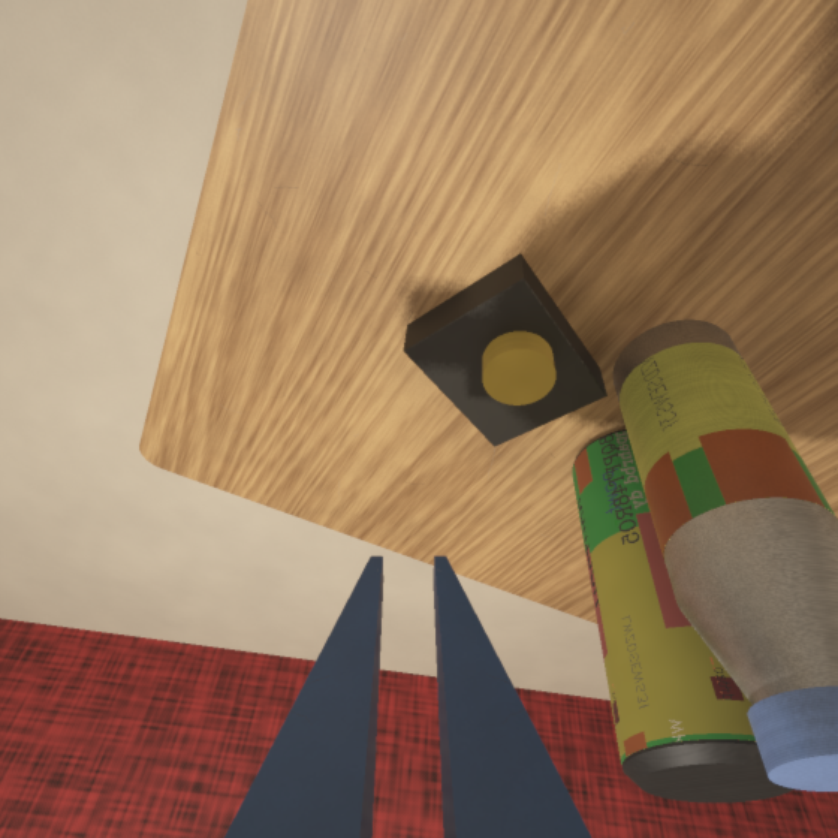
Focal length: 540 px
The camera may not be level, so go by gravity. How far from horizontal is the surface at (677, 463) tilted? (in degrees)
around 90°
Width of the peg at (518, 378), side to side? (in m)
around 0.03 m
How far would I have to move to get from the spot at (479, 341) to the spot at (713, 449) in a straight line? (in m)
around 0.08 m
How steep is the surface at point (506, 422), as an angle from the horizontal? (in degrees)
around 0°
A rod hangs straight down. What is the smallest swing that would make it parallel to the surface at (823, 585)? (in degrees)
around 20°
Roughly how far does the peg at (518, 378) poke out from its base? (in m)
around 0.01 m
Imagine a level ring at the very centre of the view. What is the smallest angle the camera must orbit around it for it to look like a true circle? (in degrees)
around 44°
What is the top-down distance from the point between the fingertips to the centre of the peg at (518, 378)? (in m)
around 0.03 m
